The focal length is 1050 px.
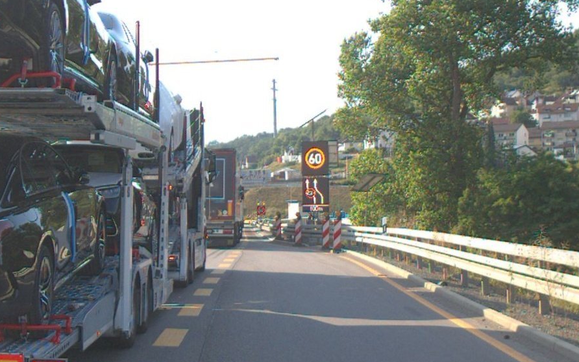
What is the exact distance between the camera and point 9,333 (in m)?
7.28

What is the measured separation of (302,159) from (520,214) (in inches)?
1200

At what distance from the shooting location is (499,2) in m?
79.8

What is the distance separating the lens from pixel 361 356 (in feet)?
35.3

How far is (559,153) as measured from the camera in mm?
79873

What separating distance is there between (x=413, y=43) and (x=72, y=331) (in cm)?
7372

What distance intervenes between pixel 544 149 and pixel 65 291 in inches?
2925

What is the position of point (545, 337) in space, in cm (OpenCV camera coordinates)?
(281, 165, 1184)

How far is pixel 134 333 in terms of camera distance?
11.3m

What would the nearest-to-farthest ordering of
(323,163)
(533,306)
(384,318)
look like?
(384,318) → (533,306) → (323,163)

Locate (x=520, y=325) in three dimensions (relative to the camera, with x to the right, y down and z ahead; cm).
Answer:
(279, 168, 1300)

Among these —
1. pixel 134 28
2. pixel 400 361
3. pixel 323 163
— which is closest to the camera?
pixel 400 361

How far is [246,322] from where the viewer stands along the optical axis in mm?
13667

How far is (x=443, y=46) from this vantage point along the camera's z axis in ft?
267

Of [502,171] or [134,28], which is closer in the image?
[134,28]

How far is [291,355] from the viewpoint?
10.8 m

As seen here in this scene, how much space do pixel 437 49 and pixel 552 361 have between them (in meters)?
71.5

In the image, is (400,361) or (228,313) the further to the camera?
(228,313)

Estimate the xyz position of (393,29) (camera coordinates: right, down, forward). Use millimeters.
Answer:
(7732, -10915, 80674)

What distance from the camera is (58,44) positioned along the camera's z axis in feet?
25.9

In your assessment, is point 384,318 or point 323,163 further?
point 323,163

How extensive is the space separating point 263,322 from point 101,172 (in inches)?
113

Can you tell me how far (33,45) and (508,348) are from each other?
6375 millimetres
